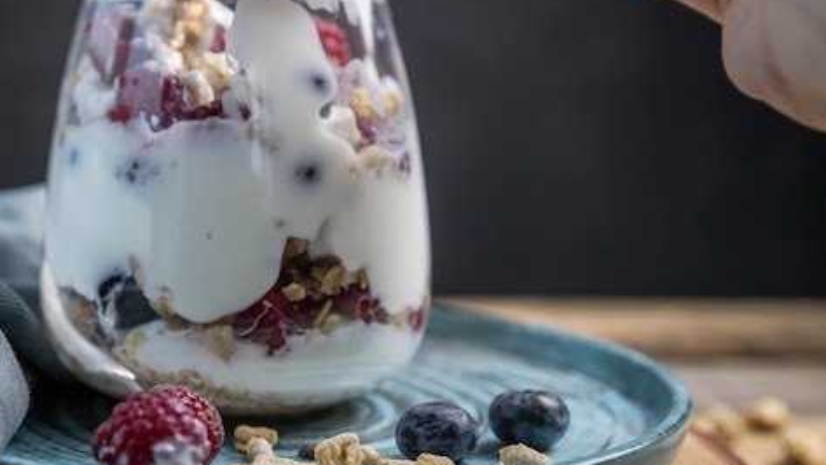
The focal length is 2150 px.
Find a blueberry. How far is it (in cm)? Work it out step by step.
Position in the image: (437, 430)
Endpoints: (397, 430), (479, 432)
Size in the image = √((479 − 397)² + (432 − 430)²) = 82 px
Real size ≈ 1.6 cm
Depth = focal length × real size / size in the image = 2150 × 1.6 / 82 = 42.0 cm
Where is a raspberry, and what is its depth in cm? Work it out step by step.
Position in the image: (152, 437)
Endpoints: (93, 434), (210, 439)
Size in the image = √((210 − 93)² + (439 − 434)²) = 117 px
Real size ≈ 2.2 cm
Depth = focal length × real size / size in the image = 2150 × 2.2 / 117 = 40.4 cm
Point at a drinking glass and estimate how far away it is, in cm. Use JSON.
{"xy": [236, 200], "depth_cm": 43.1}
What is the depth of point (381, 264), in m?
0.45
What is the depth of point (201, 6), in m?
0.44
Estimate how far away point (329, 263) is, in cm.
43.8
